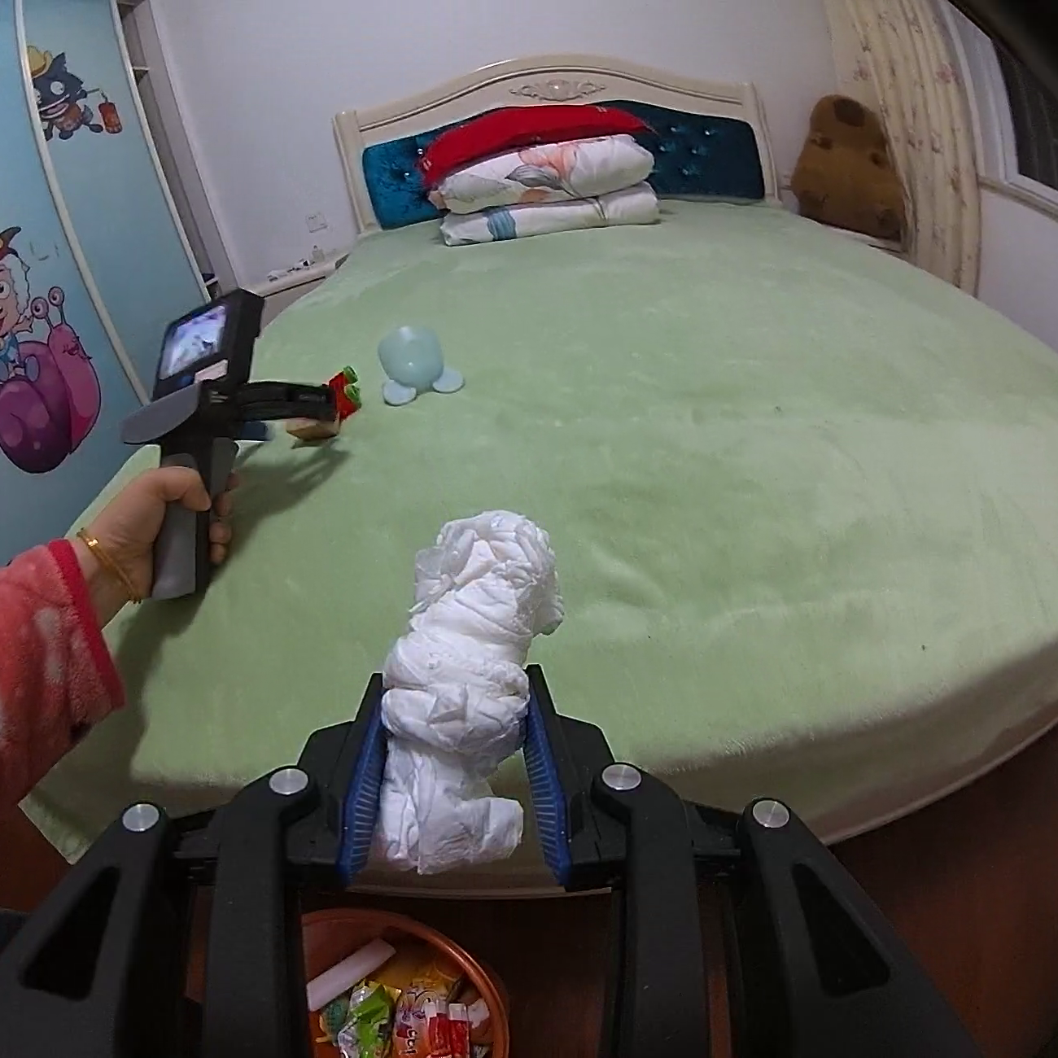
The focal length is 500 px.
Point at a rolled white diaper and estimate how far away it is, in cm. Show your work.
Pixel: (474, 676)
Opposite edges: (383, 678), (528, 704)
Apparent size = sqrt((528 - 383)^2 + (704 - 678)^2) = 147 px
Actual size ≈ 3.2 cm
Depth = focal length * actual size / apparent size = 500 * 3.2 / 147 = 10.9 cm
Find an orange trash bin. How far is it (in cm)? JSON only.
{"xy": [412, 984], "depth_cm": 38.3}
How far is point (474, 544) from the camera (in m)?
0.127
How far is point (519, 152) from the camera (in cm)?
105.8
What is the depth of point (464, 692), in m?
0.103
